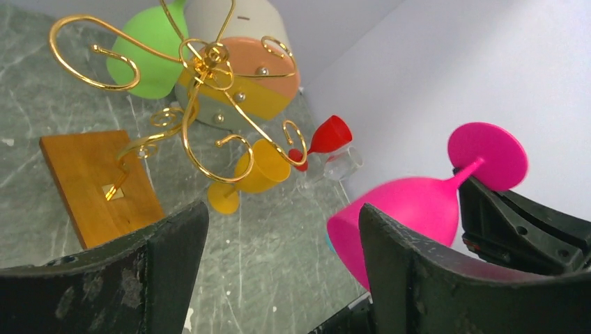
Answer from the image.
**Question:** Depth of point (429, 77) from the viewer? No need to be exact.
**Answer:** ~84 cm

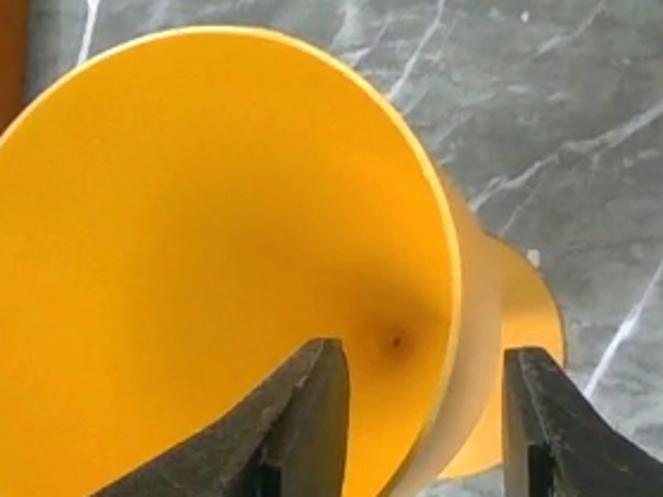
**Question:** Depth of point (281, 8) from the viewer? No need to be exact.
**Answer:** ~34 cm

